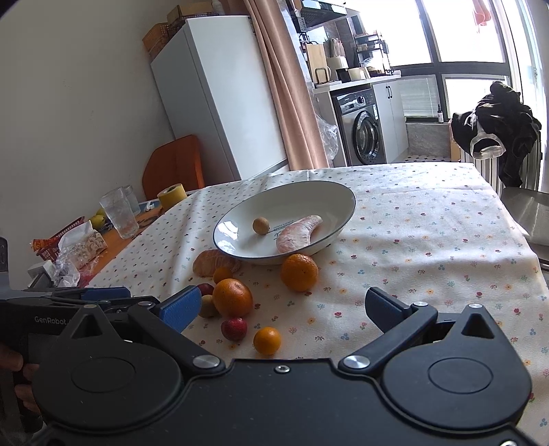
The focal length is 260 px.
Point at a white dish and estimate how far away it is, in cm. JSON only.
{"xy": [283, 205], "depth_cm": 42.1}
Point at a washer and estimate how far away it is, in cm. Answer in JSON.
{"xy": [355, 109], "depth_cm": 166.1}
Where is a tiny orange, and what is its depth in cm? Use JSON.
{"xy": [267, 339], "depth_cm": 20.1}
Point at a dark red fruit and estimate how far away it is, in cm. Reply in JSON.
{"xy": [233, 329], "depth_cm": 22.1}
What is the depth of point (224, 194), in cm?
61.7
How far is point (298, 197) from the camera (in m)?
0.418
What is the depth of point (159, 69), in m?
1.109
